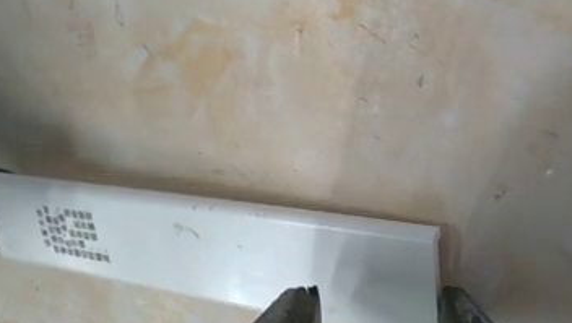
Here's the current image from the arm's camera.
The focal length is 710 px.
From the lens, point (527,244) is about 13.2 centimetres away.
The distance separating point (93,262) and point (522,284) is roughly 12.6 centimetres.
From where the picture was taken, point (428,57) is about 13.5 centimetres away.
